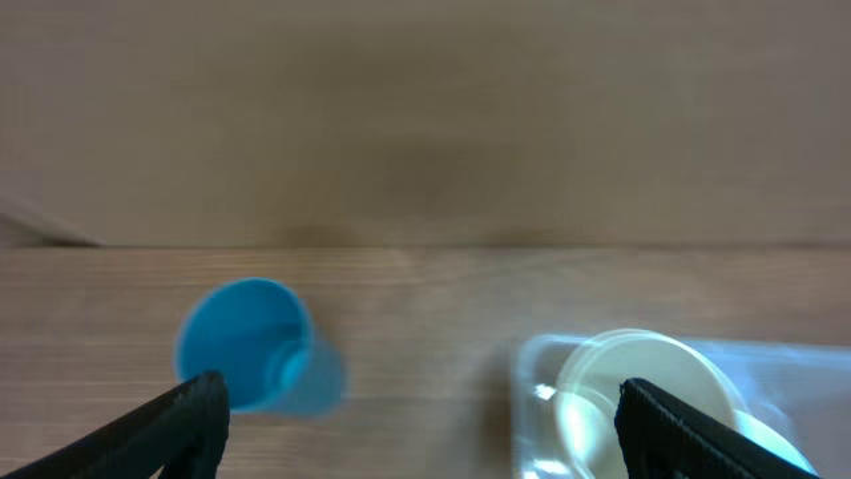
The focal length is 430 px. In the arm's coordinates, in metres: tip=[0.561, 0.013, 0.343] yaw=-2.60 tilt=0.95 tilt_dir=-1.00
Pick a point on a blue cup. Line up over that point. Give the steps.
Blue cup: pixel (249, 337)
Going straight down, the gripper lands at: (440, 453)
Gap right in the image ~ -0.158 m
Gap up in the image ~ 0.082 m
Image right, in the arm's axes = (cos(yaw), sin(yaw)) = (cos(-2.60), sin(-2.60)) = (-0.857, -0.516)
Image up, in the arm's axes = (-sin(yaw), cos(yaw)) = (0.516, -0.857)
Move = gap right * image right + gap up * image up = -0.158 * (-0.857, -0.516) + 0.082 * (0.516, -0.857) = (0.178, 0.011) m
Goal = tip + move = (0.561, 0.013) + (0.178, 0.011) = (0.739, 0.024) m
Distance to move = sqrt(0.178**2 + 0.011**2) = 0.178 m
Already lined up (within 0.02 m)? 0.178 >= 0.02, so no
